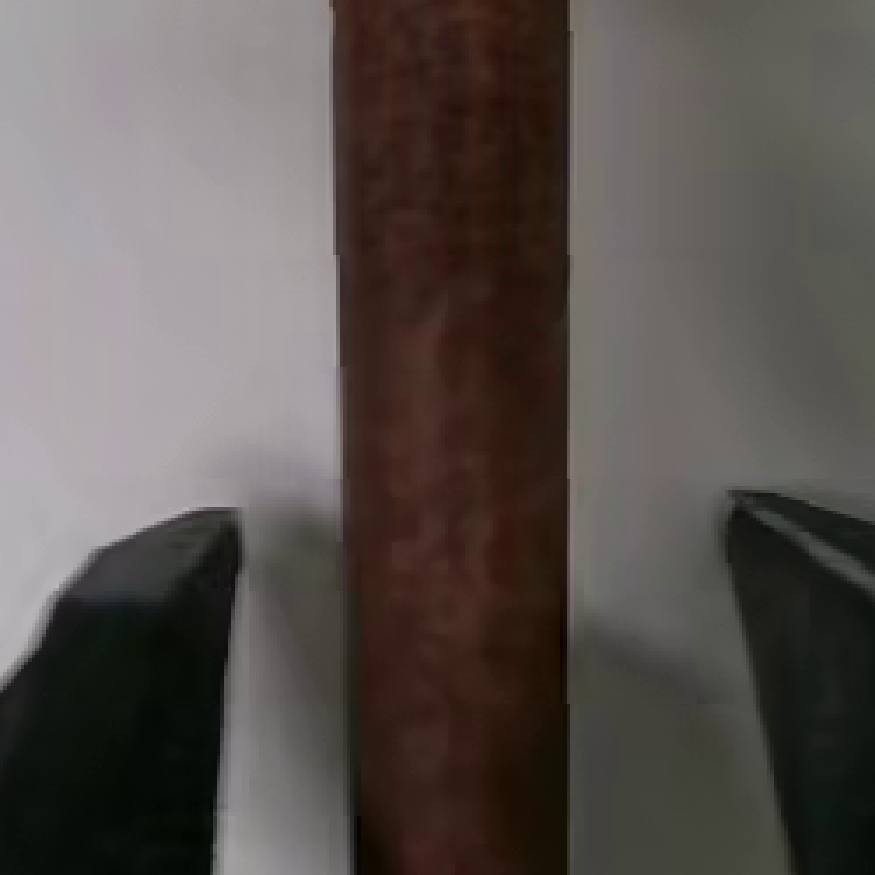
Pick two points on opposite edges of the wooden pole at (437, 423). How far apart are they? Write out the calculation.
Actual span ≈ 1.3 cm
Endpoints: (344, 423), (565, 423)
Apparent span = 565 − 344 = 221 px
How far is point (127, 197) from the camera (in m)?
0.120
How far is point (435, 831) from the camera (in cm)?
7.9
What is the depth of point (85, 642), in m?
0.078
